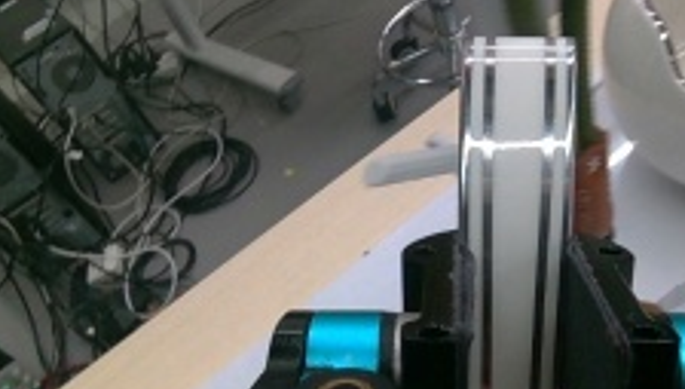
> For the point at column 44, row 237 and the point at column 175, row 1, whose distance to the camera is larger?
The point at column 175, row 1
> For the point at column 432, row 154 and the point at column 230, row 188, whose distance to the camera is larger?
The point at column 230, row 188
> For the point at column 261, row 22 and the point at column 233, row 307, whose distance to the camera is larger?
The point at column 261, row 22
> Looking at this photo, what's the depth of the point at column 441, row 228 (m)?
Approx. 0.35 m
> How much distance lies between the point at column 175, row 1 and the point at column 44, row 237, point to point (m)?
Approx. 0.65 m
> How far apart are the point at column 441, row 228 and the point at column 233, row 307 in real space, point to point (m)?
Approx. 0.13 m
